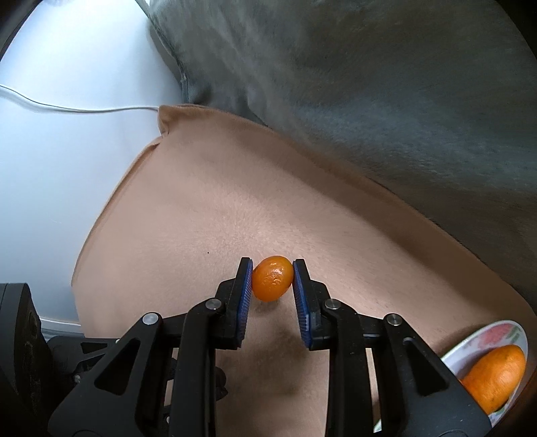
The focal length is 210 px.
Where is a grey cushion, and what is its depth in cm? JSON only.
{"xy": [369, 84], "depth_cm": 8.1}
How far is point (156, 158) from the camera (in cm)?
27.4
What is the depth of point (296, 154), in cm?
19.9
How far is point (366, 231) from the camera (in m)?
0.154
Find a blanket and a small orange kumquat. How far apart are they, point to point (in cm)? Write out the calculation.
Blanket: at (335, 235), depth ≈ 16.2 cm
Small orange kumquat: at (272, 283), depth ≈ 12.2 cm
Offset across the image ≈ 5.8 cm
Depth offset = 16.2 - 12.2 = 4.0 cm
Total distance = sqrt(offset across the image^2 + depth offset^2) = sqrt(5.8^2 + 4.0^2) = 7.0 cm
